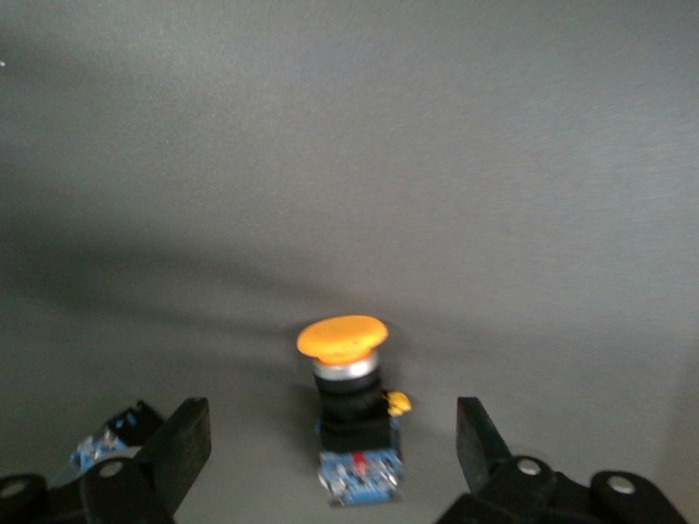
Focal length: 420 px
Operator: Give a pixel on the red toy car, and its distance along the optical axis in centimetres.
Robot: I can't find the red toy car in this picture.
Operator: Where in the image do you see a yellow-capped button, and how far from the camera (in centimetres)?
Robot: (x=352, y=419), 18.6 cm
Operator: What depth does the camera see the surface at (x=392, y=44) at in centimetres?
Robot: About 19.0 cm.
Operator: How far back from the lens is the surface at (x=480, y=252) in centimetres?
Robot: It's roughly 19.9 cm from the lens.
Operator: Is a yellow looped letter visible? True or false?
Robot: false
